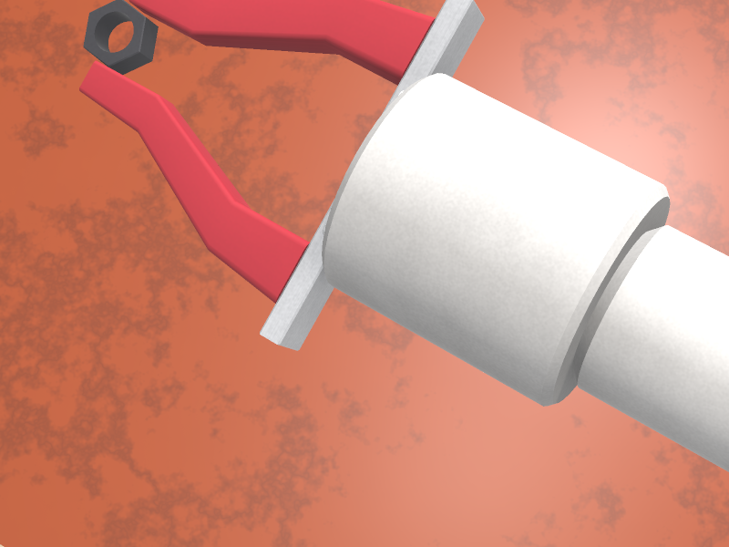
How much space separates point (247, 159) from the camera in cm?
171.8

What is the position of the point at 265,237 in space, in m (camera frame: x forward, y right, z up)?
(0.365, -0.024, 0.009)

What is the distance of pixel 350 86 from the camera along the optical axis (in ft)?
5.707

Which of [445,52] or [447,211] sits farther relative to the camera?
[445,52]

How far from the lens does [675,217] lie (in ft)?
5.574

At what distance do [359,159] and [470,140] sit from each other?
0.025 meters

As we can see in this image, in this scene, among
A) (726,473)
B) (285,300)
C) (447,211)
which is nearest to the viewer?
(447,211)

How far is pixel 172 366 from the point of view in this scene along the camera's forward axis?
1.661m

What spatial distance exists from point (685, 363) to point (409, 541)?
1.316 m

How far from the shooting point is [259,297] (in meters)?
1.679

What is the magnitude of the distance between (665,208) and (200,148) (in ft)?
0.380

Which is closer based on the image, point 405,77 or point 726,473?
point 405,77

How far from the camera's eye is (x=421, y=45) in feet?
1.189

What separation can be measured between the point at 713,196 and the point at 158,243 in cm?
62.7

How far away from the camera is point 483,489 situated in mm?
1626

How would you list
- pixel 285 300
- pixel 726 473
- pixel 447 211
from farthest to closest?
1. pixel 726 473
2. pixel 285 300
3. pixel 447 211

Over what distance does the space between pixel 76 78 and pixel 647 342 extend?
1.490 metres

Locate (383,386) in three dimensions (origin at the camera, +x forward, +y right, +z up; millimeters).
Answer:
(1654, 20, -123)

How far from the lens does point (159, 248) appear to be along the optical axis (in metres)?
1.693

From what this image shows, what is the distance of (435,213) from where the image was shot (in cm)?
33.4

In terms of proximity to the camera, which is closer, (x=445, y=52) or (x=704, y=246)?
(x=704, y=246)

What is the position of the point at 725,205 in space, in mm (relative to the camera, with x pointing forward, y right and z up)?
(1702, 406, 76)

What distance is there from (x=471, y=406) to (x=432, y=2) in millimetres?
476
